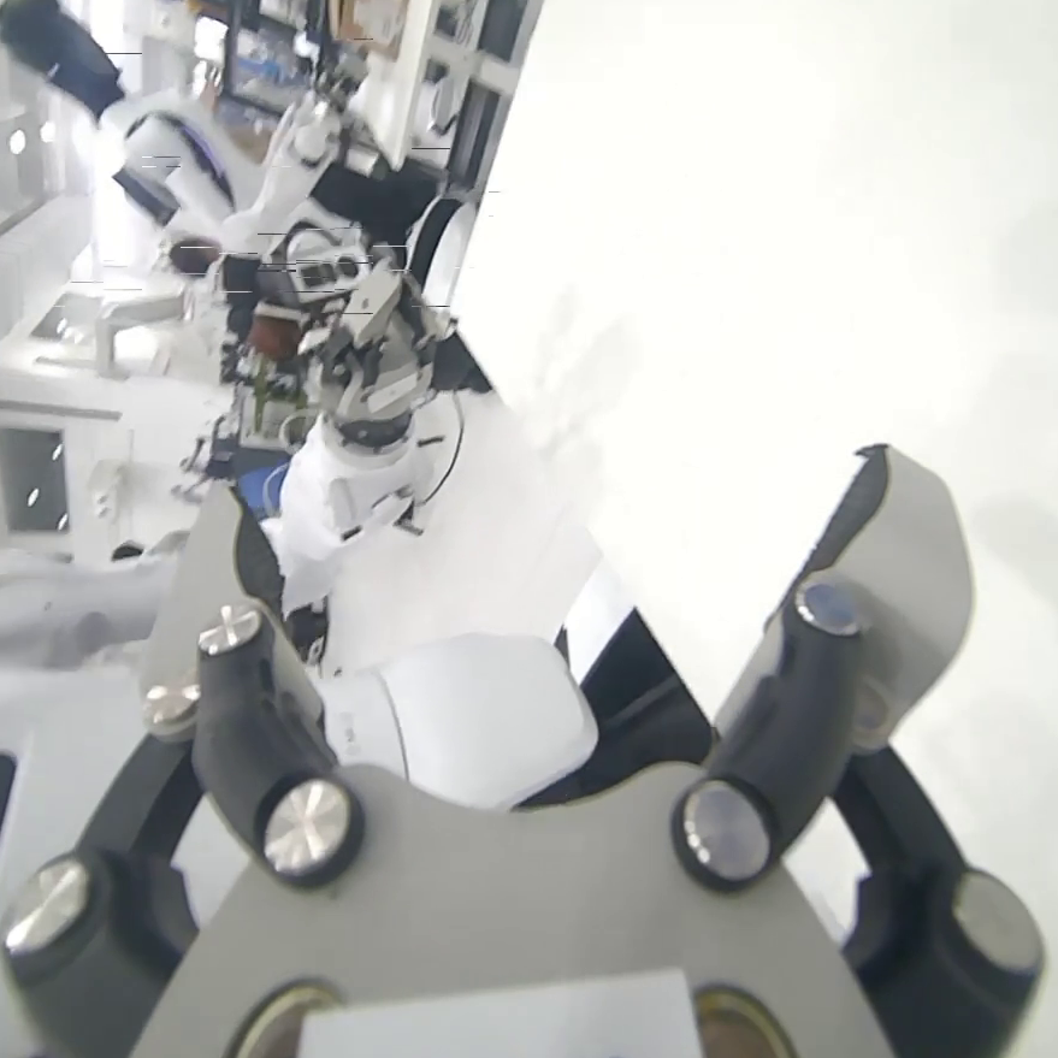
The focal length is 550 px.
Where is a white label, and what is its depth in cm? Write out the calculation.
Position in the image: (503, 1056)
Opposite edges: (299, 1045), (701, 1045)
Apparent size = 701 - 299 = 402 px
Actual size ≈ 3.2 cm
Distance = focal length * actual size / apparent size = 550 * 3.2 / 402 = 4.4 cm
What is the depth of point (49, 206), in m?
5.063
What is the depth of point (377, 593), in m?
3.378
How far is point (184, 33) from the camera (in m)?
4.036
